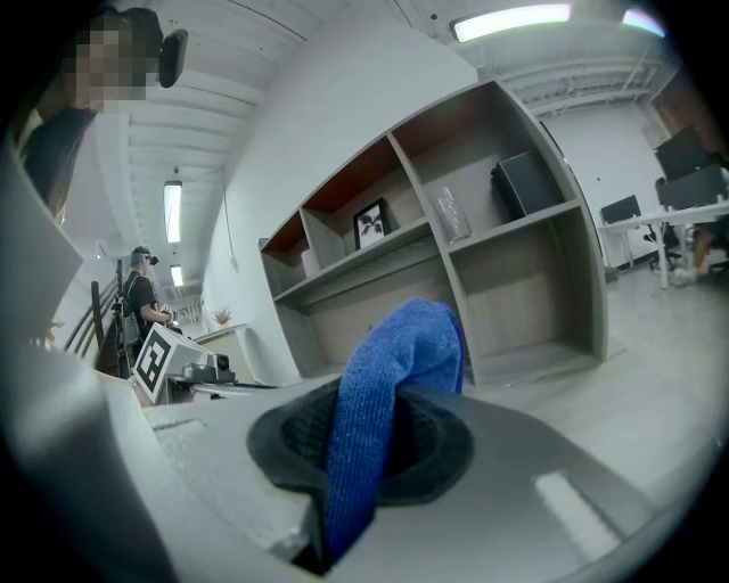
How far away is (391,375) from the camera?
3.02 inches

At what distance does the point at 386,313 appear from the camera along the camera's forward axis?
52.9cm

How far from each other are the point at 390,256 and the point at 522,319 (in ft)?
1.219

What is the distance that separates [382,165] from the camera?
0.387 meters

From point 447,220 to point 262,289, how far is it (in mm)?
1184

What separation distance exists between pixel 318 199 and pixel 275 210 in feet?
1.901

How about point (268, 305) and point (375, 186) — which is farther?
point (268, 305)

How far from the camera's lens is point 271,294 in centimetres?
63.4

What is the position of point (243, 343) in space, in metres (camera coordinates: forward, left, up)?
(1.681, 1.399, -0.590)

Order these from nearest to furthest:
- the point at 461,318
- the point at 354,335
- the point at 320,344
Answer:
the point at 461,318 → the point at 354,335 → the point at 320,344

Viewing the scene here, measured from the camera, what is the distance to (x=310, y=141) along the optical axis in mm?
620

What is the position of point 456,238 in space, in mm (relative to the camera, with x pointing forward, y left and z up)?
(336, -196, 115)

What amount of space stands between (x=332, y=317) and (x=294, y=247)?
13.80 inches

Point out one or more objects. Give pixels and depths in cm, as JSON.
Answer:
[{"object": "cloth", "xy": [392, 353], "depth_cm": 8.2}]

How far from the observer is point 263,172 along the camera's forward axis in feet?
2.900

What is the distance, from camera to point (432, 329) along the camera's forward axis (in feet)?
0.322

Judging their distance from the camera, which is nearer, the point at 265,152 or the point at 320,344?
the point at 320,344

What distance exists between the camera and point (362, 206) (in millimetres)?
497
